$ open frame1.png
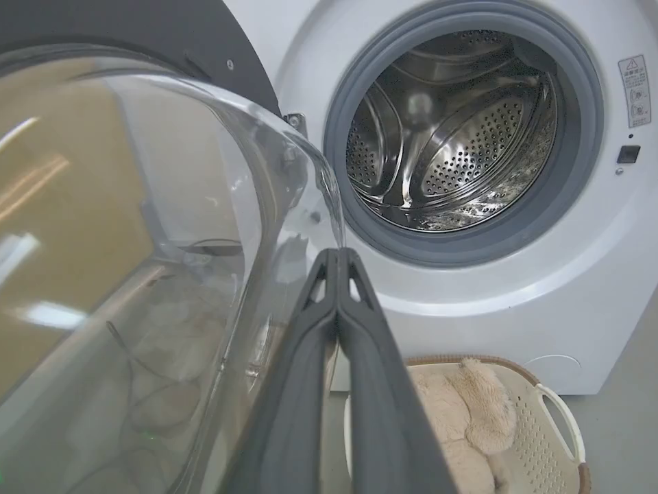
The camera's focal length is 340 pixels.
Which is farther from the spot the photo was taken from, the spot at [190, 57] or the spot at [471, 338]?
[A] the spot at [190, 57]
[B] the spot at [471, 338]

B

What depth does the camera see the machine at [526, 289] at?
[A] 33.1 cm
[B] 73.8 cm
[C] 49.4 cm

C

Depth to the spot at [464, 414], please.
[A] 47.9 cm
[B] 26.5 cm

A

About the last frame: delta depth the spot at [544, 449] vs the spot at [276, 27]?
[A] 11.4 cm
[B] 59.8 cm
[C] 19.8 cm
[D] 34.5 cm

A

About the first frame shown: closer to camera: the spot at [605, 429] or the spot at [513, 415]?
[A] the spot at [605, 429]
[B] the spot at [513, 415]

B

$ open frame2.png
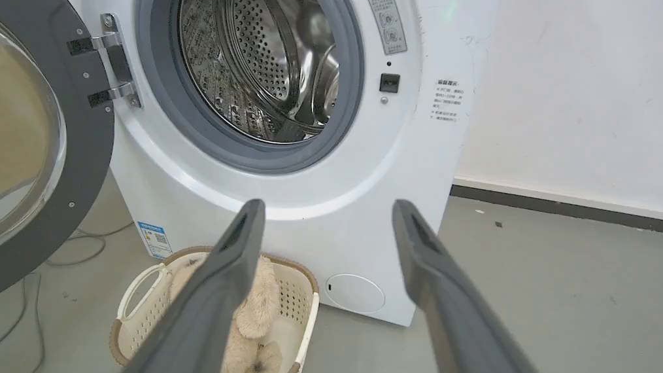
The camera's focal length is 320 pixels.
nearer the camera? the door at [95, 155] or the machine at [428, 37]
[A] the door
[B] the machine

B

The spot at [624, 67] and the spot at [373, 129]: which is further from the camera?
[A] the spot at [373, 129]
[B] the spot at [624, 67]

B

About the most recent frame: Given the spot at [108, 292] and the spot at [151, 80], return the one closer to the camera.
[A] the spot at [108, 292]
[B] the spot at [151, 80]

B

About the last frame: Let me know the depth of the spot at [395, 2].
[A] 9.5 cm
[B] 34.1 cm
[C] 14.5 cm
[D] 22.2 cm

B

